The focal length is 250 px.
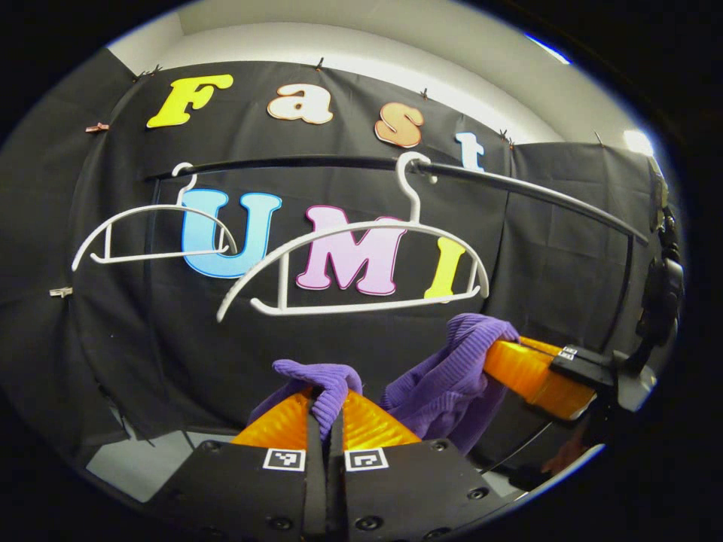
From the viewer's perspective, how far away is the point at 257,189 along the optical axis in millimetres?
668

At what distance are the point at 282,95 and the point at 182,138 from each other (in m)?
0.40

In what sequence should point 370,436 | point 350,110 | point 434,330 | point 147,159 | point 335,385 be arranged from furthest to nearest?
point 434,330, point 350,110, point 147,159, point 335,385, point 370,436

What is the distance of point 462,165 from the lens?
0.91m

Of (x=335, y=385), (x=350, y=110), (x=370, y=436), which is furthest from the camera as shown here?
(x=350, y=110)

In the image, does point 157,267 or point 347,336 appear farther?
point 347,336

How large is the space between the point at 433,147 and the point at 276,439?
107.0 cm

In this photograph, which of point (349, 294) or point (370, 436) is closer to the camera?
point (370, 436)

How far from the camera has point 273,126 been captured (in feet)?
2.08

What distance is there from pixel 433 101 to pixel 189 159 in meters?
1.06

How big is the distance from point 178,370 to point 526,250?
1683 millimetres

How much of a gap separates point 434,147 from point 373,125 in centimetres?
27.7

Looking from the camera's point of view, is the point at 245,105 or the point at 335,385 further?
the point at 245,105

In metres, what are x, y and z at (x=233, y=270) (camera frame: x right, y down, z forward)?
(-0.410, -0.002, 0.699)

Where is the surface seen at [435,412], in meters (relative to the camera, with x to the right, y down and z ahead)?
(0.065, 0.127, 0.157)

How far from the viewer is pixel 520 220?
39.30 inches

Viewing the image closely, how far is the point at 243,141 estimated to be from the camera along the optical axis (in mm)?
613

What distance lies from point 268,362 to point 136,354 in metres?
0.61

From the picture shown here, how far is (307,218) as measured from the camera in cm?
74.3

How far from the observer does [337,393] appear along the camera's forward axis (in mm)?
111

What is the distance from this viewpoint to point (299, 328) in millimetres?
795

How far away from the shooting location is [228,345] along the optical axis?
72.9 centimetres

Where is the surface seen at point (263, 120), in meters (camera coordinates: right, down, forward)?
(-0.304, -0.583, 0.615)
